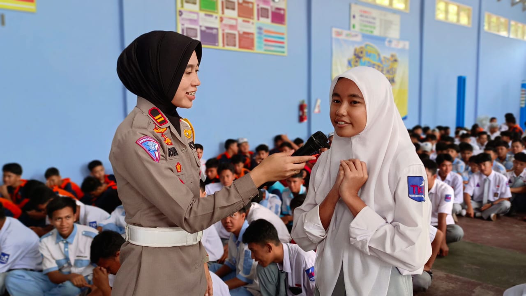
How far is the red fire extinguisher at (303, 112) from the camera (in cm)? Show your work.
Opposite edges: (303, 99), (303, 122)
Real size ≈ 35.7 cm
Size in pixels = 122 − 99 = 23 px
Focal length ≈ 410 px
Distance = focal length × real size ÷ size in pixels = 410 × 35.7 ÷ 23 = 636.4 cm
